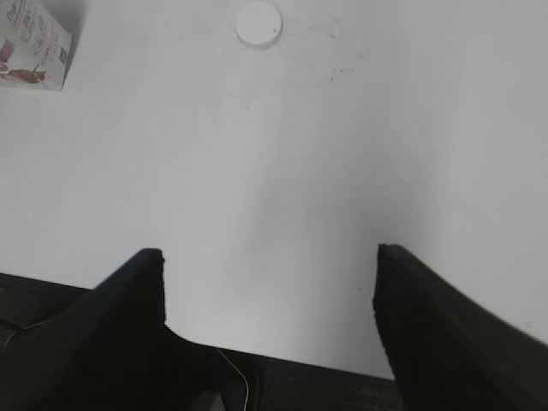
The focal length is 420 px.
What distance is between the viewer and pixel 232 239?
0.329m

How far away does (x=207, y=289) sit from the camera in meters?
0.323

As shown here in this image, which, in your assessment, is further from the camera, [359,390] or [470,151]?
[359,390]

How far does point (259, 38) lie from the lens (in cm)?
35.4

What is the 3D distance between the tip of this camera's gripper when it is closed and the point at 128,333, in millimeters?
42

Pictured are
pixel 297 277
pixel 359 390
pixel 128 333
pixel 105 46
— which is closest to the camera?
pixel 128 333

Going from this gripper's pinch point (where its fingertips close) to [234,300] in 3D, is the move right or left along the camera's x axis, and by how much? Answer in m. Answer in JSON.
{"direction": "left", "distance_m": 0.031}

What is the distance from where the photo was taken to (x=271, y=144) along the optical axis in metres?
0.342

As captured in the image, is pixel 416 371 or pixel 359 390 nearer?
pixel 416 371

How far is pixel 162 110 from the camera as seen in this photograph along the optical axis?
349mm

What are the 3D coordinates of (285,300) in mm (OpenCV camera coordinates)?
(7, 85, 320)

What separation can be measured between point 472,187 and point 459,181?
0.010 meters

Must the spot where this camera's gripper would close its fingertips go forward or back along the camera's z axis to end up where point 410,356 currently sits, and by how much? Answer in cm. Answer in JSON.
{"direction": "back", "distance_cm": 2.4}

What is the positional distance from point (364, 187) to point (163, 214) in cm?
16.1

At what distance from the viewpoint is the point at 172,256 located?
12.90 inches

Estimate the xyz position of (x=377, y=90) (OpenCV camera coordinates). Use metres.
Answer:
(0.084, -0.082, 0.348)

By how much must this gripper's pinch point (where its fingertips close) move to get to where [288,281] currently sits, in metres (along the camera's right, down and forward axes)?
(0.011, 0.045, 0.202)

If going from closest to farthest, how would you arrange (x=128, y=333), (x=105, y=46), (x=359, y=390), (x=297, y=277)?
1. (x=128, y=333)
2. (x=297, y=277)
3. (x=105, y=46)
4. (x=359, y=390)

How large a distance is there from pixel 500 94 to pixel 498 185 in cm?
7.6

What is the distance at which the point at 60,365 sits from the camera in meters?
0.067

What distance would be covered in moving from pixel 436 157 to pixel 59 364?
0.320m

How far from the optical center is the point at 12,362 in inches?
2.67

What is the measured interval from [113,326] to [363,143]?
28.3 centimetres

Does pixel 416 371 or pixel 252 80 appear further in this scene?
pixel 252 80

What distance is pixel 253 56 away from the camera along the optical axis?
1.165 feet

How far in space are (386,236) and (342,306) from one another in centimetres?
6.3

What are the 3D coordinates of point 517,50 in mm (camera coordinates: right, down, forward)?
(200, -116, 351)
